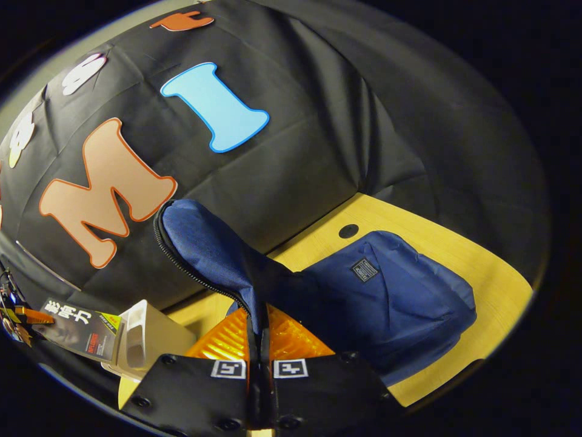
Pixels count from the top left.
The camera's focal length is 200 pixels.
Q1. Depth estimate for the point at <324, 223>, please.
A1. about 54.8 centimetres

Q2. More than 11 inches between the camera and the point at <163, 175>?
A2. yes

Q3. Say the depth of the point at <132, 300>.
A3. about 41.6 centimetres

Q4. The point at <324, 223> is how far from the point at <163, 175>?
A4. about 44.4 centimetres

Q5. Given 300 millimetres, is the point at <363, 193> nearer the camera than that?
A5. no

